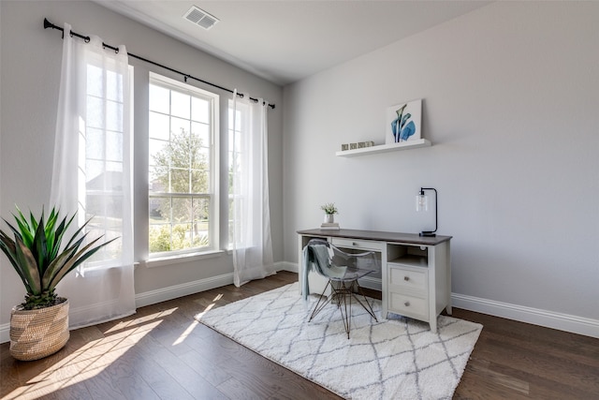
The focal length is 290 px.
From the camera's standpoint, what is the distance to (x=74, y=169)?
2406mm

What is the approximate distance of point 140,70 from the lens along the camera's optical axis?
2.92 metres

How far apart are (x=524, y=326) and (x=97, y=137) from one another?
4048 mm

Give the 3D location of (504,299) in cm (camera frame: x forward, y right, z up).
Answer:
(261, 188, -91)

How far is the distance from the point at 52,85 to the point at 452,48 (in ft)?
12.1

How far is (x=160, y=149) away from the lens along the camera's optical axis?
316cm

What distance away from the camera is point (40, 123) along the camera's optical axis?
232cm

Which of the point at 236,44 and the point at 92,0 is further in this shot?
the point at 236,44

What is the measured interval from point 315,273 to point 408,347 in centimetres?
124

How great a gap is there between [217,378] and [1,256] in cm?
193

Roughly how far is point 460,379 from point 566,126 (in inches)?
85.3

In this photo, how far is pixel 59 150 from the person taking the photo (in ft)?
7.73

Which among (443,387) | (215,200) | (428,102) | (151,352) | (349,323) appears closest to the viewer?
(443,387)

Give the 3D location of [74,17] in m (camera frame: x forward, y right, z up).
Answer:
(2.50, -1.97, 1.60)

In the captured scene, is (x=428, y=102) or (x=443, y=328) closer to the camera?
(x=443, y=328)

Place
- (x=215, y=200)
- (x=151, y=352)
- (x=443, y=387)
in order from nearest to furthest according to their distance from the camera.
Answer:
(x=443, y=387), (x=151, y=352), (x=215, y=200)

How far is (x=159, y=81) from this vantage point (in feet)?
10.4

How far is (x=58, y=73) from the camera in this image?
241 centimetres

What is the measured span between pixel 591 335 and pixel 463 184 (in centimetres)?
150

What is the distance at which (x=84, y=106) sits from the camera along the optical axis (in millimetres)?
2465

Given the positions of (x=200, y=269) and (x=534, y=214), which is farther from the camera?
(x=200, y=269)

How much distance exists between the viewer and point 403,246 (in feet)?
9.69

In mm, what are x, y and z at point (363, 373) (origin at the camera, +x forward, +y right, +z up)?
(1739, 391, -1055)
